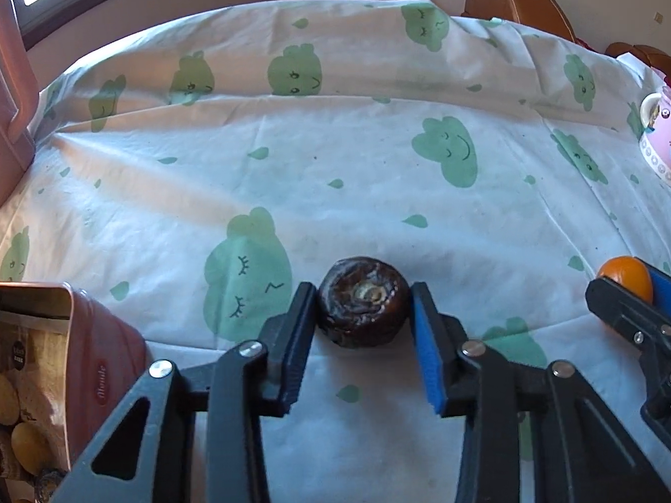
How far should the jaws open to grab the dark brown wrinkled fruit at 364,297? ~3.4 centimeters.
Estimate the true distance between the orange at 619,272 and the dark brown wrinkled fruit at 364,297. ~11.9 centimeters.
